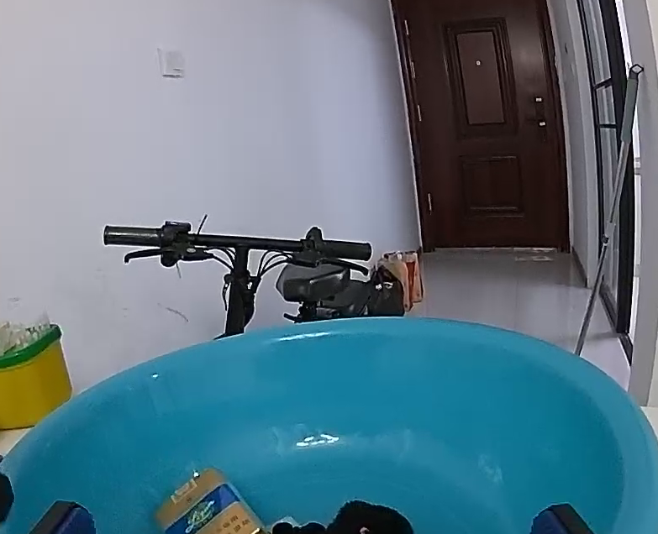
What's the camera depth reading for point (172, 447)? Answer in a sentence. That's 0.34 meters.
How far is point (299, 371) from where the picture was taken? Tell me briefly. About 0.39 meters.
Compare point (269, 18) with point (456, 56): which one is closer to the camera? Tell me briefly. Point (269, 18), I think.
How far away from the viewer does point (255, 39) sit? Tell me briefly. 1.77 meters.
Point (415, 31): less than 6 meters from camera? Yes
